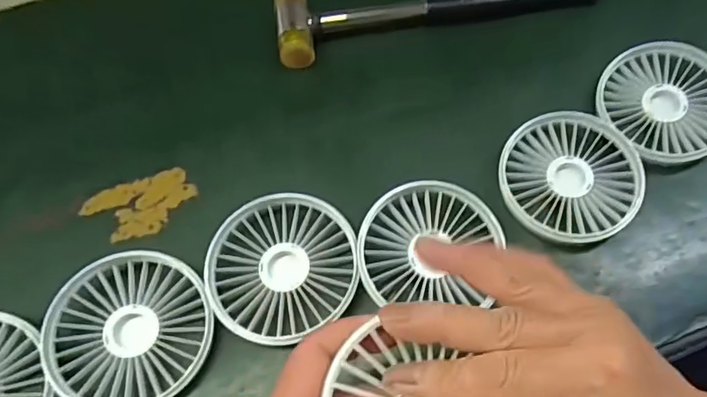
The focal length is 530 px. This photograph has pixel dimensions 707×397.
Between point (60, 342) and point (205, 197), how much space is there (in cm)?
11.4

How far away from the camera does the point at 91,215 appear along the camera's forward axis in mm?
362

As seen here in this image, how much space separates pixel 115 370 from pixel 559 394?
0.792 feet

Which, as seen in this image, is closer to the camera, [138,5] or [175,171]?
[175,171]

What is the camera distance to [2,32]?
433mm

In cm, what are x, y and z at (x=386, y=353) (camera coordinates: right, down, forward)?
(1.4, 6.5, 22.0)

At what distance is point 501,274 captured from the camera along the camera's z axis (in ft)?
0.74

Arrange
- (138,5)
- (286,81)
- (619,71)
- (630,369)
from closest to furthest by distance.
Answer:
(630,369) → (619,71) → (286,81) → (138,5)

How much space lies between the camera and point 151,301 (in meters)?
0.32

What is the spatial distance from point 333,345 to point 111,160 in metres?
0.23

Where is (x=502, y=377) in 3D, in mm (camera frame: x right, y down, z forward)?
(56, 67, 192)

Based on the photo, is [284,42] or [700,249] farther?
[284,42]

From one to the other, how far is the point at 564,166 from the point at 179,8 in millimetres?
313

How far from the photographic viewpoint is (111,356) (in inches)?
12.29

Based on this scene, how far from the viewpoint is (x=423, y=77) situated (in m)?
0.39

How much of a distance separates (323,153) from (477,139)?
0.10m

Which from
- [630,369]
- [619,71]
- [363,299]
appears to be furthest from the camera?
[619,71]

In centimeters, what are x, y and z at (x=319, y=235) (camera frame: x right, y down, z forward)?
(-2.0, 2.3, 33.0)

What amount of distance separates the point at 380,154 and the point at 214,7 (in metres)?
0.19

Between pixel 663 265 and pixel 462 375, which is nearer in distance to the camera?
pixel 462 375

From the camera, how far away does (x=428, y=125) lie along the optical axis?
1.218 feet

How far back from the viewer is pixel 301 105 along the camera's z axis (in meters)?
0.39

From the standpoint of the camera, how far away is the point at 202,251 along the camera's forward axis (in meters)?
0.33
